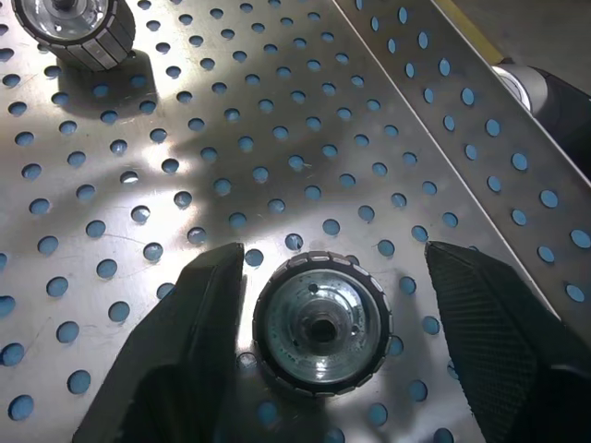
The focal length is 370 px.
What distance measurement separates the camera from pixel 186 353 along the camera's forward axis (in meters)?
0.06

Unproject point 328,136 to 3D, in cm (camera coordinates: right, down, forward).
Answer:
(1.2, -3.4, 14.0)

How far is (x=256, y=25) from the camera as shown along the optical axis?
160 mm

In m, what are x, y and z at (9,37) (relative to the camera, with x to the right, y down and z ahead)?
(-0.117, -0.076, 0.145)

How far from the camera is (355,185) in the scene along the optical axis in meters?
0.13

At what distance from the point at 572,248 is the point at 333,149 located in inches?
3.40

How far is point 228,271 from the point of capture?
9.6 cm

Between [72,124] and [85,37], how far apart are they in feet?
0.10

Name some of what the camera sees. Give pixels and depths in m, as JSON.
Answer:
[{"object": "metal roller", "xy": [318, 323], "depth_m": 0.093}]

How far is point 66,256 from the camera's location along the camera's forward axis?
112 millimetres

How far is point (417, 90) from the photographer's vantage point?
0.15 metres

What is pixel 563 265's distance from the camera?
0.391 ft

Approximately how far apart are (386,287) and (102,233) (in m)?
0.09

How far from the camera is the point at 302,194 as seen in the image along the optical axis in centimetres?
12.9

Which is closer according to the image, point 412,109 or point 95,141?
point 95,141

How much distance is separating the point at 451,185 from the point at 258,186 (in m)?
0.07

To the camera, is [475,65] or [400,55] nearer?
[475,65]

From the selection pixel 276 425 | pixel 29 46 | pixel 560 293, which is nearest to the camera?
pixel 276 425
